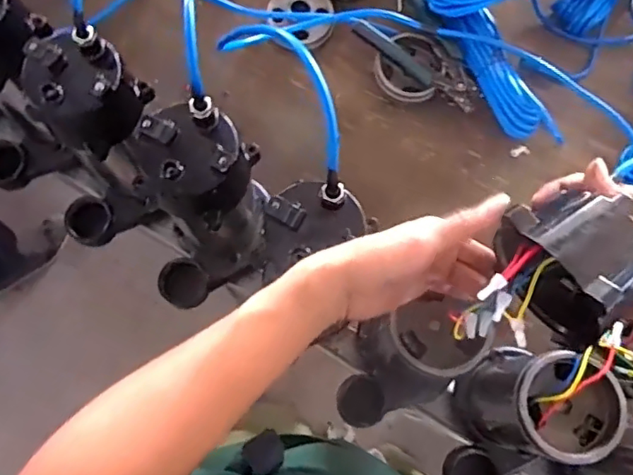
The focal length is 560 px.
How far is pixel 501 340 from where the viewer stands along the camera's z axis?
64.6cm

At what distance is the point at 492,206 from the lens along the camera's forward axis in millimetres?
375

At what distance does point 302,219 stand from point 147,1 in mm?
505

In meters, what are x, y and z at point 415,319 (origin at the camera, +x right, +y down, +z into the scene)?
(0.089, 0.073, 0.509)

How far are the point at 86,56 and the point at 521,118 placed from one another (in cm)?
50.5

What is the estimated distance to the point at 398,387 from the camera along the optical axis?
2.030 feet

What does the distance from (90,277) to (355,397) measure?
47.90 inches

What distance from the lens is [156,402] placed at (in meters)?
0.367

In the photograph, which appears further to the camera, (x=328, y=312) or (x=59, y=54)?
(x=59, y=54)

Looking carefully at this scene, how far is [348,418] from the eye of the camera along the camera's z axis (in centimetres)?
61.5

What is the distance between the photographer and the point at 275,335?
1.273 feet

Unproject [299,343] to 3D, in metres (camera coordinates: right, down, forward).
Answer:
(-0.012, 0.075, 0.400)

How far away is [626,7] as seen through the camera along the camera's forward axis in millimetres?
773

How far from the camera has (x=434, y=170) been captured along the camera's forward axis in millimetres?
737

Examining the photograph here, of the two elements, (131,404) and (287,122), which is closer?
(131,404)

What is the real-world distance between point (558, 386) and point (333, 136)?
0.292 meters

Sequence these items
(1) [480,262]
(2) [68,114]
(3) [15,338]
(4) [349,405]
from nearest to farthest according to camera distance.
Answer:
1. (1) [480,262]
2. (2) [68,114]
3. (4) [349,405]
4. (3) [15,338]

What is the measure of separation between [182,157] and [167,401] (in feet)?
0.677

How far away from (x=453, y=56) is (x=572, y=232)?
44.4cm

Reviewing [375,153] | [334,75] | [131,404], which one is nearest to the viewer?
[131,404]

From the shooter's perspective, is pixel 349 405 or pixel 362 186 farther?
pixel 362 186

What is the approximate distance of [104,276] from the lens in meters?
1.626

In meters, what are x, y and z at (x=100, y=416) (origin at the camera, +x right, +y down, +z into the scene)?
(-0.139, 0.115, 0.363)
